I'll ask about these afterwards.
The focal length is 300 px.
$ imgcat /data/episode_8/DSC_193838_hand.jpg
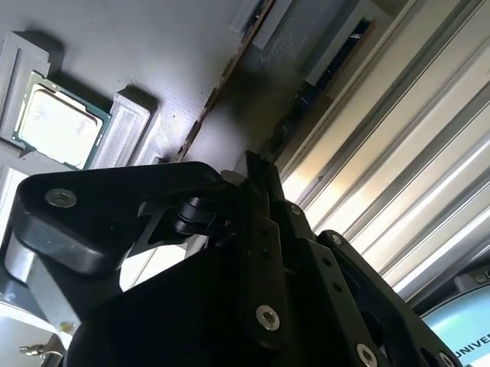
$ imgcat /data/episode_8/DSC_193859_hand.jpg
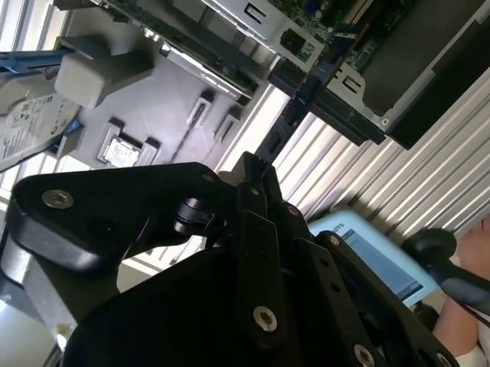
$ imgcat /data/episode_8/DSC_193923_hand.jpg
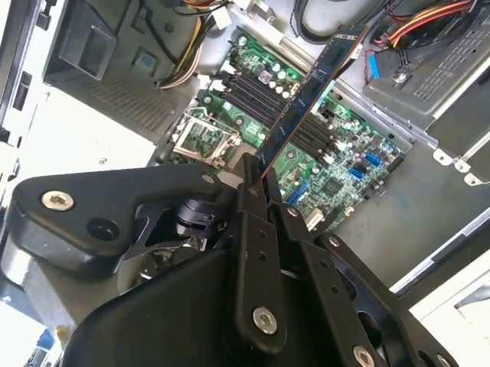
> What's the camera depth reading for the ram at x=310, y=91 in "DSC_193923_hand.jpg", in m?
0.14 m.
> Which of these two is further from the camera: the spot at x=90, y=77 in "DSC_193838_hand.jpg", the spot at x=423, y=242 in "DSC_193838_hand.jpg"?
The spot at x=423, y=242 in "DSC_193838_hand.jpg".
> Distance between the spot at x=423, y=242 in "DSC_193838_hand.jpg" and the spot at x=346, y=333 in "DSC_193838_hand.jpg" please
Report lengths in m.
0.16 m.
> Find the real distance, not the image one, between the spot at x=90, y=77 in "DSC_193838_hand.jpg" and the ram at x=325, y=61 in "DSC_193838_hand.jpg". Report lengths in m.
0.11 m.
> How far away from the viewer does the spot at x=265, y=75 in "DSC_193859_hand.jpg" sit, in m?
0.33 m.
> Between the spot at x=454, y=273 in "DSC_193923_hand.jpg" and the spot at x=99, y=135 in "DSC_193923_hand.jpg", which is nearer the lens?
The spot at x=99, y=135 in "DSC_193923_hand.jpg".
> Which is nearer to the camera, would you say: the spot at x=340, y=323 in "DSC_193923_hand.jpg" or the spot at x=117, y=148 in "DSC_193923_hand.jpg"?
The spot at x=340, y=323 in "DSC_193923_hand.jpg".
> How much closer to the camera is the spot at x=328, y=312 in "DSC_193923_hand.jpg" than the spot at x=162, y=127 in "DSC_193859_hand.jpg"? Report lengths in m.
0.28 m.
